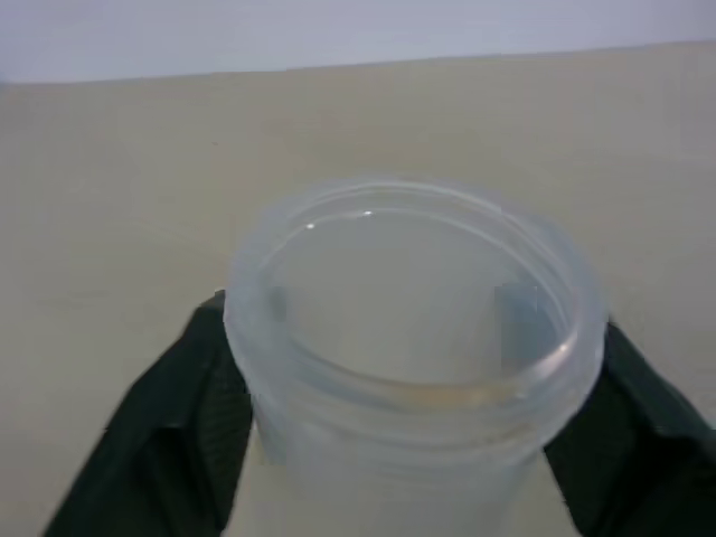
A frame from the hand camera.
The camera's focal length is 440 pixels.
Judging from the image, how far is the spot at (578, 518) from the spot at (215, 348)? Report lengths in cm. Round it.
7 centimeters

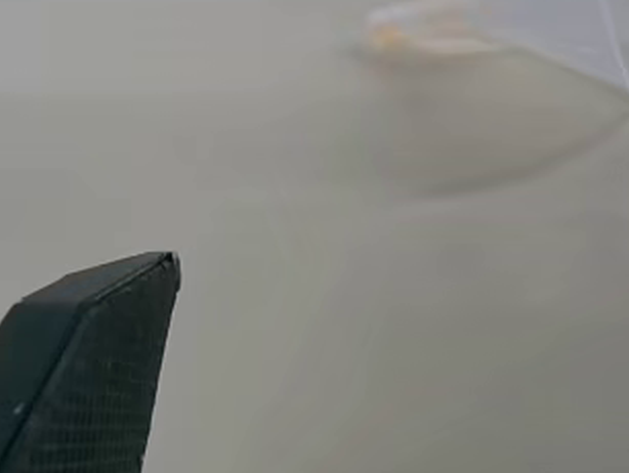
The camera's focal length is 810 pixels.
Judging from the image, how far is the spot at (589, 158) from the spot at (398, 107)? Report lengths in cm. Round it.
5 centimeters

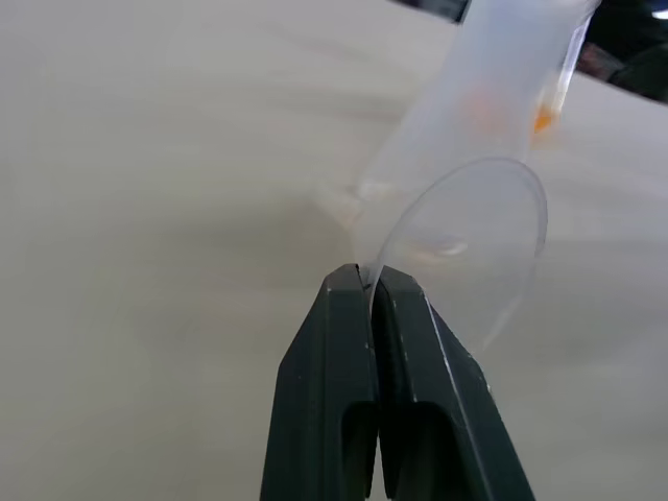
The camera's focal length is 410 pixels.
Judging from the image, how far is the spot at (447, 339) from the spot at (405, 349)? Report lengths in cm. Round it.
1 centimeter

